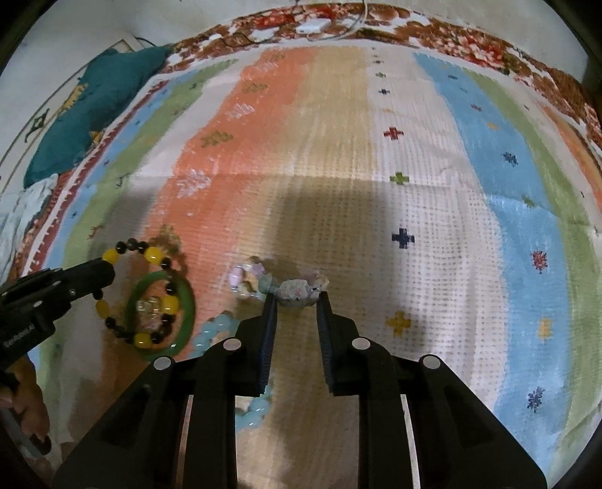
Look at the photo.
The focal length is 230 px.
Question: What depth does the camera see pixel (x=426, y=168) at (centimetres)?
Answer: Approximately 17.4 centimeters.

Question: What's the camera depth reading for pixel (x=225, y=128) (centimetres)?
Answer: Approximately 24.7 centimeters.

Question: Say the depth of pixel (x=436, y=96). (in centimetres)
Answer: Approximately 23.1 centimeters.

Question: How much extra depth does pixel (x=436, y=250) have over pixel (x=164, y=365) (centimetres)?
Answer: Approximately 7.8 centimeters.

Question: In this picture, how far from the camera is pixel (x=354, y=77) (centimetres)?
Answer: Approximately 27.1 centimeters.

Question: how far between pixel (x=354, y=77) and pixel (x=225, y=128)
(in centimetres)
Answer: Approximately 20.5 centimeters.

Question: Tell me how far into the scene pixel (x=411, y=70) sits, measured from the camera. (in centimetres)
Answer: Approximately 27.5 centimeters.

